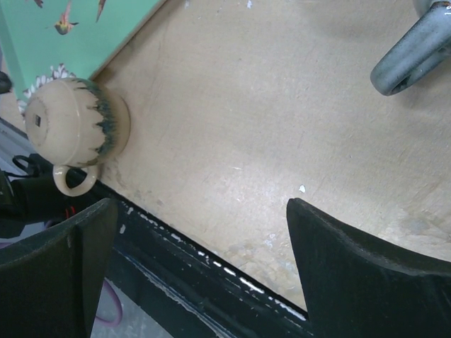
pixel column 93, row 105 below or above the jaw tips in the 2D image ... above
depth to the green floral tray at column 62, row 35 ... 42.2 cm
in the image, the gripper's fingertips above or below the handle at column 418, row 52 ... below
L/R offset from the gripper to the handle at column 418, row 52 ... right: 10.4 cm
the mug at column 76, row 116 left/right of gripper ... left
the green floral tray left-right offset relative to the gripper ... left: 19.5 cm
